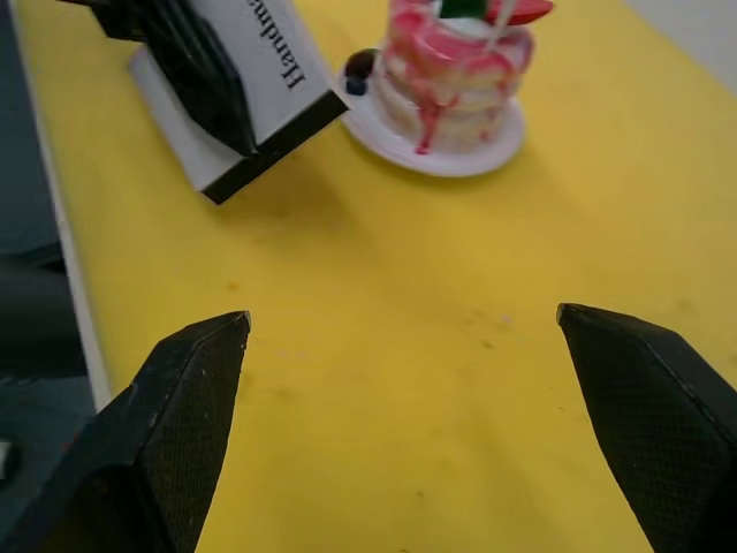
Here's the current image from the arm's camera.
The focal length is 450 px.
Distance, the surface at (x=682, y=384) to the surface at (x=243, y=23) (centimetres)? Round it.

19

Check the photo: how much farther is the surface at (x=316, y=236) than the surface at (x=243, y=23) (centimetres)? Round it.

6

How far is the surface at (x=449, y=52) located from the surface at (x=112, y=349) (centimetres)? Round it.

21

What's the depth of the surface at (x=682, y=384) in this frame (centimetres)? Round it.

7

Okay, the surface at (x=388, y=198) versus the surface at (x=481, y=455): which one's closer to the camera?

surface at (x=481, y=455)

